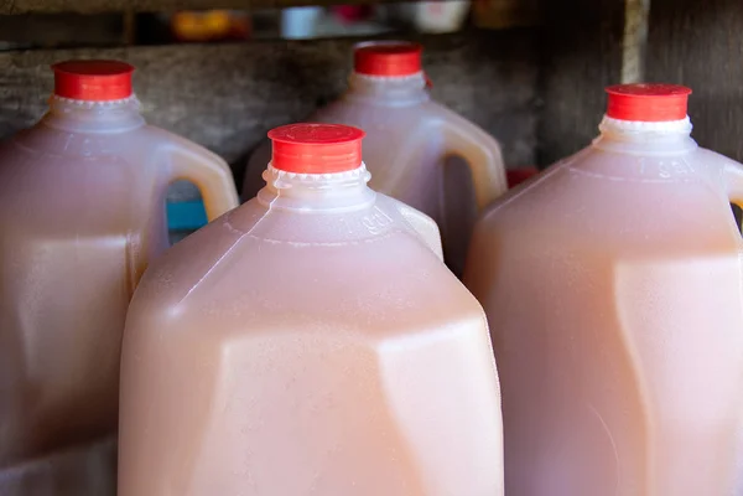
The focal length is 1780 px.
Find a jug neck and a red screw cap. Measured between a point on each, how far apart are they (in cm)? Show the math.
Jug neck: pixel (317, 190), depth ≈ 74.1 cm
Red screw cap: pixel (316, 148), depth ≈ 73.6 cm
Gap in the image plane ≈ 1.7 cm
Depth gap = 74.1 - 73.6 = 0.5 cm
Distance = √(gap in the image plane² + depth gap²) = √(1.7² + 0.5²) = 1.8 cm
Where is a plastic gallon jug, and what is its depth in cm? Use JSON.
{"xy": [414, 145], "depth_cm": 96.6}
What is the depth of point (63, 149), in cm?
87.1
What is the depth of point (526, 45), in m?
1.183
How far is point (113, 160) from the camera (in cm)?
86.8
